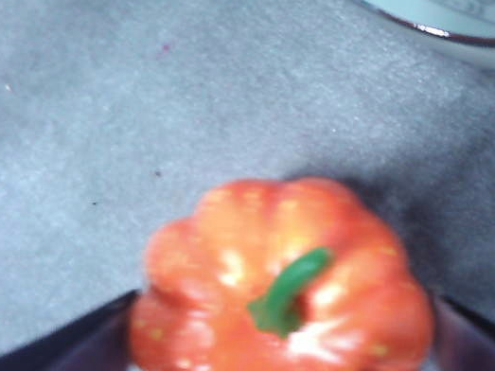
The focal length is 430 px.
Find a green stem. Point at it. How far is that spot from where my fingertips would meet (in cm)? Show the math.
Where the fingertips would meet: pixel (284, 300), depth ≈ 13.4 cm
Green stem: pixel (274, 313), depth ≈ 8.8 cm
Ahead = object depth - fingertip depth = 8.8 - 13.4 = -4.6 cm
Right of the fingertips ≈ -0.2 cm
Down from the fingertips ≈ -0.6 cm
Straight-line distance = √(ahead² + right² + down²) = √((-4.6)² + (-0.2)² + (-0.6)²) = 4.6 cm
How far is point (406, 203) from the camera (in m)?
0.147
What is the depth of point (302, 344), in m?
0.093
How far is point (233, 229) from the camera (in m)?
0.100
